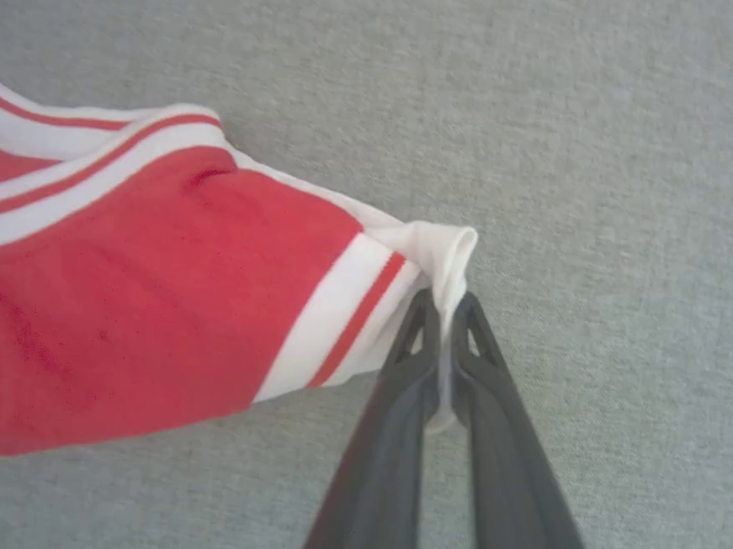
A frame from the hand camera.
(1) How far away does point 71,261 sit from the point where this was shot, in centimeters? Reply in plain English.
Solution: Looking through the camera, point 71,261 is about 14.0 cm away.
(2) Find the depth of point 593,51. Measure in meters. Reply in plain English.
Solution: The camera sees point 593,51 at a depth of 0.138 m.
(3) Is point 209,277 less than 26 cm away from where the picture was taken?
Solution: yes
